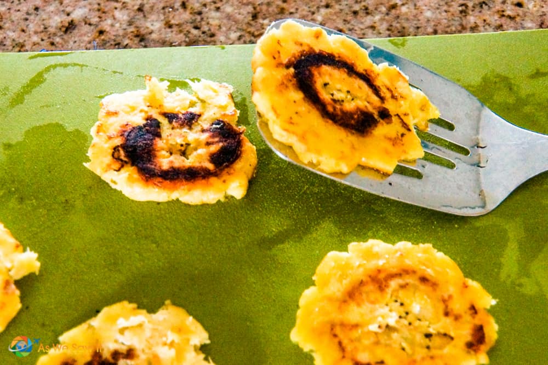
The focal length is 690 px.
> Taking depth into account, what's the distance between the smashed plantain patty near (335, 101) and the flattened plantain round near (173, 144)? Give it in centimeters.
6.3 centimeters
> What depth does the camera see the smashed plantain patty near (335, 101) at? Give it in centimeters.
25.4 centimeters
